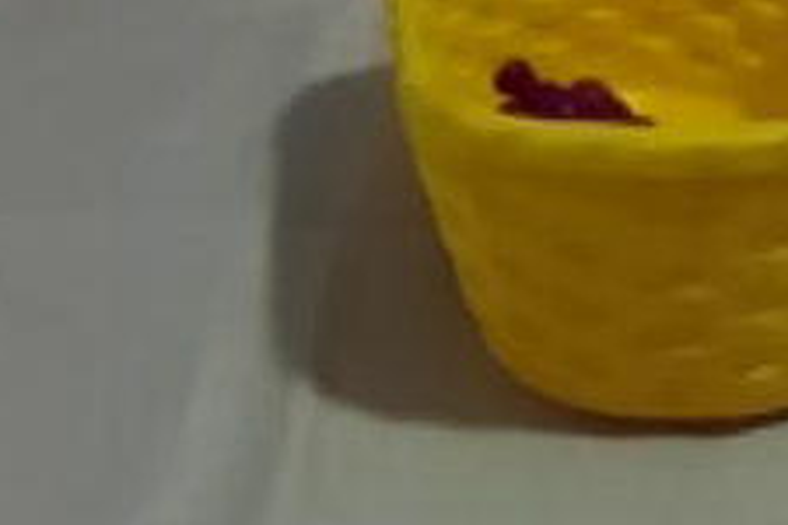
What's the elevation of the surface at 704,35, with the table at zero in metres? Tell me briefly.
Its height is 0.034 meters.
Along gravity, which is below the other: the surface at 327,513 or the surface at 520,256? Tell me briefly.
The surface at 327,513 is lower.
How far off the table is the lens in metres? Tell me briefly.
The camera is at 0.286 meters.
